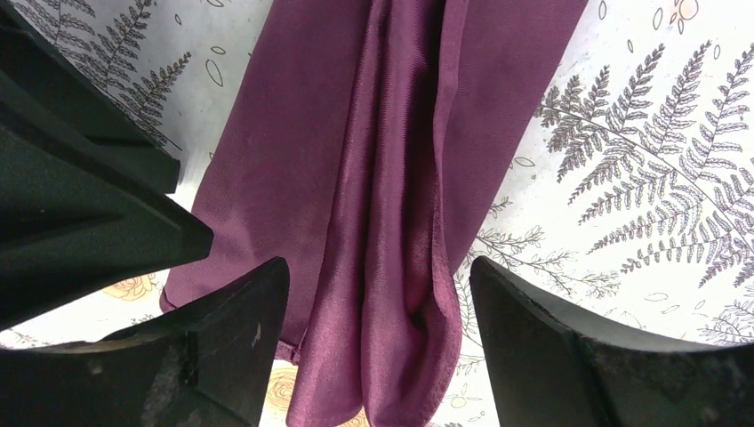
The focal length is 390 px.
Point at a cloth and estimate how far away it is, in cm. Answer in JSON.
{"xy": [394, 86], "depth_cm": 12.6}
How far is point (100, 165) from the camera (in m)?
0.09
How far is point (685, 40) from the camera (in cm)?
14.5
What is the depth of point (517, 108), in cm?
14.8
